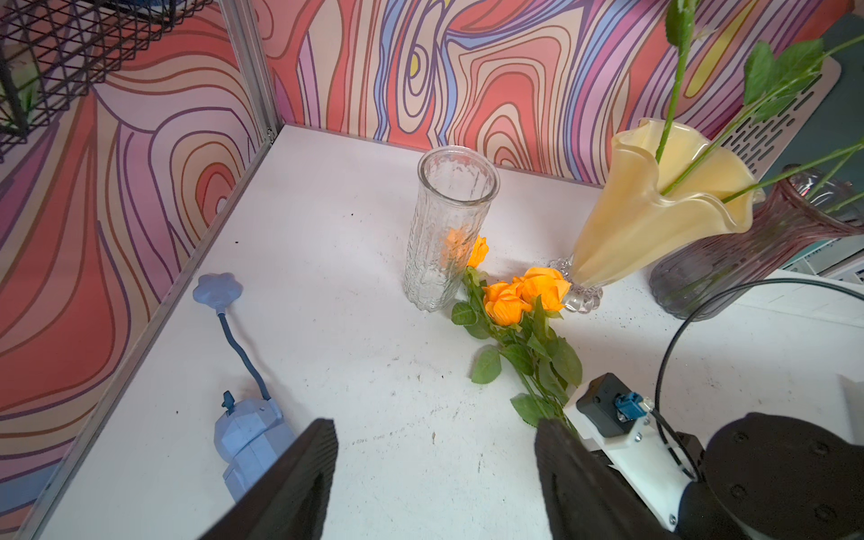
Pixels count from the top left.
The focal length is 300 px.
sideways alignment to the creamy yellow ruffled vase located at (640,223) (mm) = right by 209
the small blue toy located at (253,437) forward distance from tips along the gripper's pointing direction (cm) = 11.1
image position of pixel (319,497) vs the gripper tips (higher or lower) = lower
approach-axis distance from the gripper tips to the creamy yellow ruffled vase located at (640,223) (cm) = 22.7
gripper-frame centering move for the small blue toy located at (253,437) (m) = left by 0.158, then down by 0.158
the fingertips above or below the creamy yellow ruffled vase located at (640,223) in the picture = below
